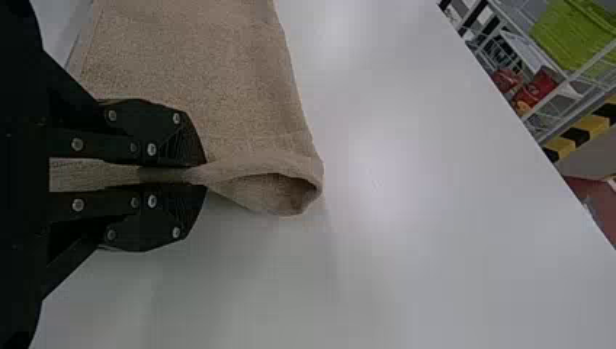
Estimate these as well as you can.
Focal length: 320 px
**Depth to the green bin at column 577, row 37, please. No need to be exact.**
124 centimetres

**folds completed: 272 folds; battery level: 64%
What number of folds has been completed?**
272 folds

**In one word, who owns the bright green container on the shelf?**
Can't tell; the photo doesn't show who owns it.

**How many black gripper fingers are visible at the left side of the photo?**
Two

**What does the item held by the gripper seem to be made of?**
It seems to be made of woven or terry fabric.

